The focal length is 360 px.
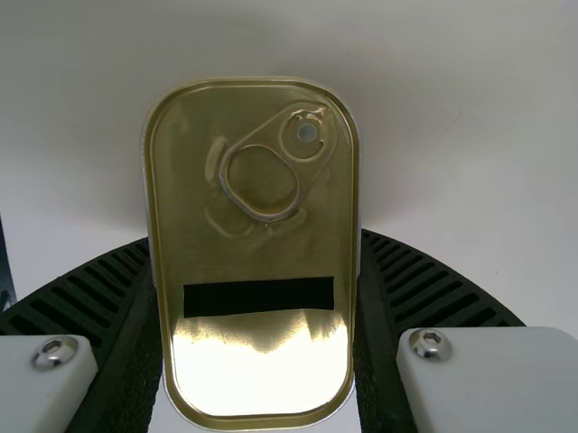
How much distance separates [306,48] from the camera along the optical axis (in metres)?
0.14

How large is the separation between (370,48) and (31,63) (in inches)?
5.12

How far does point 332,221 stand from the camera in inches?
3.74

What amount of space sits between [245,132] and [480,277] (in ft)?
0.43

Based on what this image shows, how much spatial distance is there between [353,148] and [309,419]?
77mm

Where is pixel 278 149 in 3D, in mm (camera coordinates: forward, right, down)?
(91, -3, -17)

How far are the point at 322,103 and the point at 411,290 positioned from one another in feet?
0.17

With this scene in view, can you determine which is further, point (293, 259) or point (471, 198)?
point (471, 198)

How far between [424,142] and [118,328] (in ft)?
0.42

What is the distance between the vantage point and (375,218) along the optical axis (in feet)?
0.50

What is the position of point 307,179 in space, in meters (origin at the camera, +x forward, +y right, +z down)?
(0.093, 0.005, -0.010)

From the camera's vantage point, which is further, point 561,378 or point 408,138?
point 408,138

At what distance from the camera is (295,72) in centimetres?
13.9

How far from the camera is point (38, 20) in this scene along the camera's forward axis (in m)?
0.13

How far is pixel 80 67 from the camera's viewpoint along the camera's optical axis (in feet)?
0.44

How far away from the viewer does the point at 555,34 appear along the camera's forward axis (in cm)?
14.0

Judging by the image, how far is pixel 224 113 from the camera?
0.291ft

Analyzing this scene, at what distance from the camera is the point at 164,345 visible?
0.313ft

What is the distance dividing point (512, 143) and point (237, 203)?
125mm

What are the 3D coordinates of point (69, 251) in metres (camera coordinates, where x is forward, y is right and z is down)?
(0.149, -0.093, 0.015)

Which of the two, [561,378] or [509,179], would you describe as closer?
[561,378]

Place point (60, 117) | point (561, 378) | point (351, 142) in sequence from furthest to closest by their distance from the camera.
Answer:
point (60, 117), point (351, 142), point (561, 378)

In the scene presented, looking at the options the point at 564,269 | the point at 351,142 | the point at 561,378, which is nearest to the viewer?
the point at 561,378
